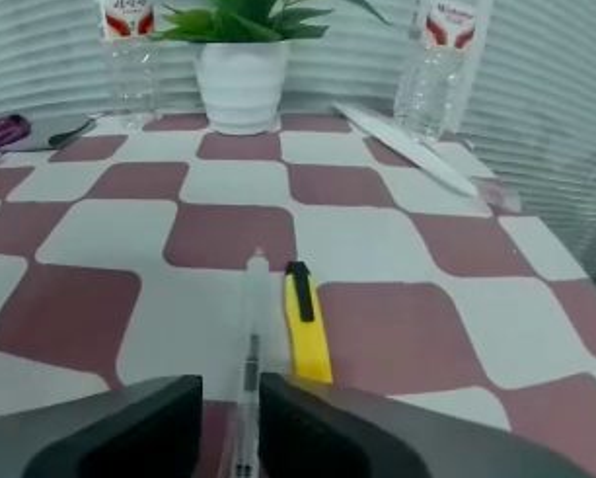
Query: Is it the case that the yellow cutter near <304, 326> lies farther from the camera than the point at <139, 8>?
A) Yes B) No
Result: B
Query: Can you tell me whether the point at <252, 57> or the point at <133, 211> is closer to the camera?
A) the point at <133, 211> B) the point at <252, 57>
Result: A
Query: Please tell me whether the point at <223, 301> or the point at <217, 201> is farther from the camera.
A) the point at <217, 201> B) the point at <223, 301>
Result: A
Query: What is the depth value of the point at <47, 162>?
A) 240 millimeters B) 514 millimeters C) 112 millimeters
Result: A
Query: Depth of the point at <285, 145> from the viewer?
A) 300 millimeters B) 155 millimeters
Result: A
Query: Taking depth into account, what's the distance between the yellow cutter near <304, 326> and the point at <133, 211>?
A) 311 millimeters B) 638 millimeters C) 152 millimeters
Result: C
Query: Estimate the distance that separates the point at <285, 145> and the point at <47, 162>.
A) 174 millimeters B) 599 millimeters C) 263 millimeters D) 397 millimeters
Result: C
